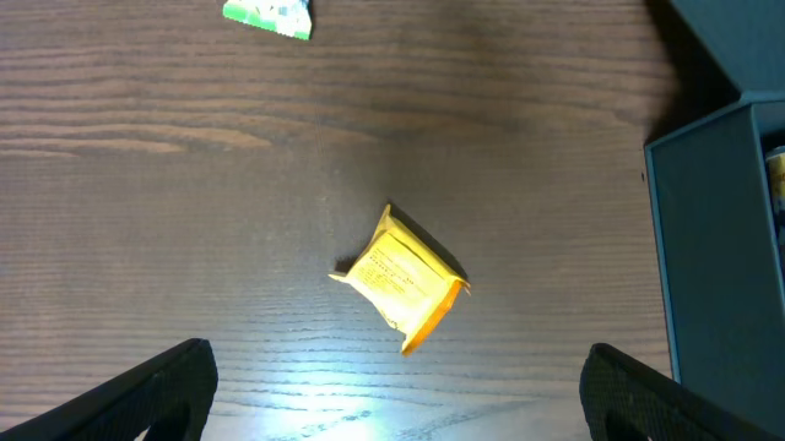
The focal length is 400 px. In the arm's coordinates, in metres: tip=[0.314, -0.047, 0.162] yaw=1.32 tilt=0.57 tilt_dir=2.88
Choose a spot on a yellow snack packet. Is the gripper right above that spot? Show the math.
Yellow snack packet: pixel (404, 281)
Spot straight below the gripper: (391, 304)
Gap right in the picture ≈ 0.008 m
Gap up in the picture ≈ 0.013 m
Picture right, in the arm's axes = (cos(yaw), sin(yaw)) = (cos(1.32), sin(1.32)) = (0.248, 0.969)
Picture up, in the arm's axes = (-sin(yaw), cos(yaw)) = (-0.969, 0.248)
Move = gap right × picture right + gap up × picture up = 0.008 × (0.248, 0.969) + 0.013 × (-0.969, 0.248) = (-0.011, 0.011) m
Goal = tip + move = (0.314, -0.047) + (-0.011, 0.011) = (0.303, -0.036) m
Distance to move = √((-0.011)² + 0.011²) = 0.016 m
Lined up (within 0.02 m)? 0.016 < 0.02, so yes
